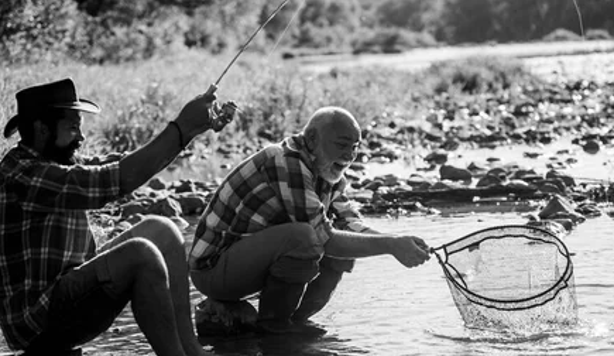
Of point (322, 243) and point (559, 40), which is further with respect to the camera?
point (559, 40)

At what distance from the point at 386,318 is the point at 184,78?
507 inches

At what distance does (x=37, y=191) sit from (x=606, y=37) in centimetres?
6280

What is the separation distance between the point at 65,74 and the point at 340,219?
1037 cm

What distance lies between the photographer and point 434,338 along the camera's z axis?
6.26 meters

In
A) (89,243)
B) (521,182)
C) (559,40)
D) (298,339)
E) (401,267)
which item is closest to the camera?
(89,243)

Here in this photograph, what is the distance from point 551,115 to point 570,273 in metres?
14.7

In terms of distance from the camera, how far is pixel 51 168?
501 centimetres

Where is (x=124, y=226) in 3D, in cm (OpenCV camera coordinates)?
(-141, 38, 1001)

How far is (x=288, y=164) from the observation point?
19.9 ft

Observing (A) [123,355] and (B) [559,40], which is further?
(B) [559,40]

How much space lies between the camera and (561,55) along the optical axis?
146 ft

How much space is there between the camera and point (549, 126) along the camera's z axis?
61.0ft

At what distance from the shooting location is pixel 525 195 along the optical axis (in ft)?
36.8

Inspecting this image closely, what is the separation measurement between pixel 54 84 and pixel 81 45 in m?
22.2

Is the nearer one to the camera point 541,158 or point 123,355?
point 123,355

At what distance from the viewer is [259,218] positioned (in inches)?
244

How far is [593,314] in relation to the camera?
6543 millimetres

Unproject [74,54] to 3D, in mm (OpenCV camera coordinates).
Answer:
(-4720, -2503, 26239)

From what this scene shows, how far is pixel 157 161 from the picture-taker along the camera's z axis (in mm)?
4933

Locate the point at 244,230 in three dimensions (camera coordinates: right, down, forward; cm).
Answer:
(-30, 26, 624)

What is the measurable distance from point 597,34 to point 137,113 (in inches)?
2223

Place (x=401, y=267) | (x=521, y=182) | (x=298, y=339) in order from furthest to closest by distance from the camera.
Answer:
(x=521, y=182) > (x=401, y=267) > (x=298, y=339)
